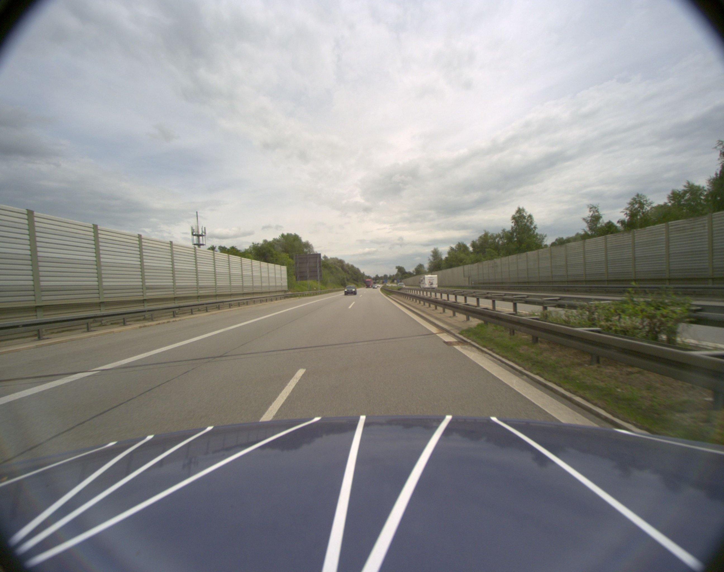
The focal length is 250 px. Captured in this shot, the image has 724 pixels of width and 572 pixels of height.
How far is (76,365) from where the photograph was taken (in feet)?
18.9

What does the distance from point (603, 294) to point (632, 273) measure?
249 cm

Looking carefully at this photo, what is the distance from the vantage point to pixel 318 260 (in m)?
55.8

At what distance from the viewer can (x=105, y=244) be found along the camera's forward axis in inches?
427

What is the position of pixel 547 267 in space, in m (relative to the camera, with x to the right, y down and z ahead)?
(19.31, -2.18, 26.70)

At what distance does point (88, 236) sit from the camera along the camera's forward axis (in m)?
10.2

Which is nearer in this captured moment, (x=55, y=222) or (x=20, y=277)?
(x=20, y=277)

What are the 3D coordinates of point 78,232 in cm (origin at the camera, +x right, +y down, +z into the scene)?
(-1104, -217, 983)

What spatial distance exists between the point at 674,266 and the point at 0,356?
97.7 feet

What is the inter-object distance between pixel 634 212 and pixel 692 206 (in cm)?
1381

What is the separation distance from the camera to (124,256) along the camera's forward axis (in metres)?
11.7

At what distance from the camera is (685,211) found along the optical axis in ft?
87.8

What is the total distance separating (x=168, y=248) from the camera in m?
14.3

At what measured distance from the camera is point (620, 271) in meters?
18.9

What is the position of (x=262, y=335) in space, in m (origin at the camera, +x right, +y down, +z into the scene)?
(-3.43, 1.58, 8.66)

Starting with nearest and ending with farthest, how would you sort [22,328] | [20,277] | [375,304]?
[22,328] < [20,277] < [375,304]

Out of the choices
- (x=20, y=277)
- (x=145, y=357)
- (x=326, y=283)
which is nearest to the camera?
(x=145, y=357)

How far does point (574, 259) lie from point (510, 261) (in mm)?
10556

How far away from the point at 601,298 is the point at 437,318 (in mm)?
15754

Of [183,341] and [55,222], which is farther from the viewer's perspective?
[55,222]

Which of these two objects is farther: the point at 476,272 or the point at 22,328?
the point at 476,272

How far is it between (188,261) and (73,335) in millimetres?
7393

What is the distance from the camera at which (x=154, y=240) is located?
43.7 ft
